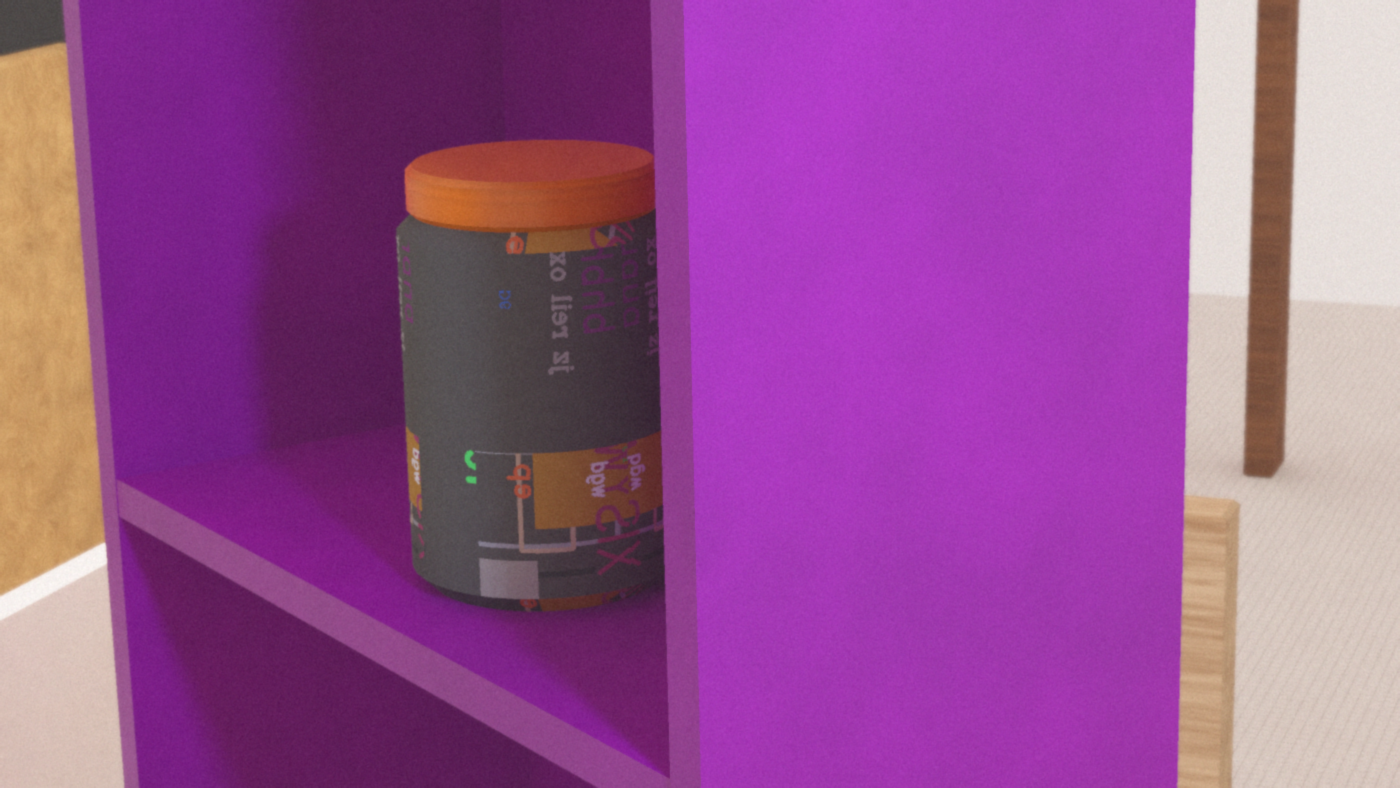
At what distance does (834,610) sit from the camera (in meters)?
0.723

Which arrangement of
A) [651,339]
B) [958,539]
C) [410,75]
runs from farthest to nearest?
[410,75] → [651,339] → [958,539]

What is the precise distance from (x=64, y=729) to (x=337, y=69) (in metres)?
0.488

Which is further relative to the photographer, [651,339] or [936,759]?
[651,339]

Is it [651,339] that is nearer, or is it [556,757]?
[556,757]

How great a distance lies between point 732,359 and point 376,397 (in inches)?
15.25

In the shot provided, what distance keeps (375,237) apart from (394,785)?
21.6 centimetres

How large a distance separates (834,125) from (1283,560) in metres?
3.181

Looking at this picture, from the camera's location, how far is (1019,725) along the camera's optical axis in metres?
0.770

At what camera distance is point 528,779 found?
1.129 metres

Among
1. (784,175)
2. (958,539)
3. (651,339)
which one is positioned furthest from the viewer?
(651,339)

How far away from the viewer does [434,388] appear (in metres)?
0.840

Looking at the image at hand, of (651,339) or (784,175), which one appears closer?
(784,175)

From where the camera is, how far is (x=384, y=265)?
104.4cm

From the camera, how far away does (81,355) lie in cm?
278.3

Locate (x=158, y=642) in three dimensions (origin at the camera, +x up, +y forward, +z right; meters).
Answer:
(-0.090, 1.021, -0.196)

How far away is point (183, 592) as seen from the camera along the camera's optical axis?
1.023 meters

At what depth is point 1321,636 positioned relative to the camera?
3480mm

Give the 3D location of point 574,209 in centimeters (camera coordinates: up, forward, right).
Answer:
(5.4, 81.9, -3.6)

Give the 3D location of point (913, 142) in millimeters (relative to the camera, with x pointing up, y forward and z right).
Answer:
(63, 708, 54)

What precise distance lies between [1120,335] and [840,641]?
117 millimetres

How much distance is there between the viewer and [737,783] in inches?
28.19

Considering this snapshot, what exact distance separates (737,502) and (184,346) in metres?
0.364
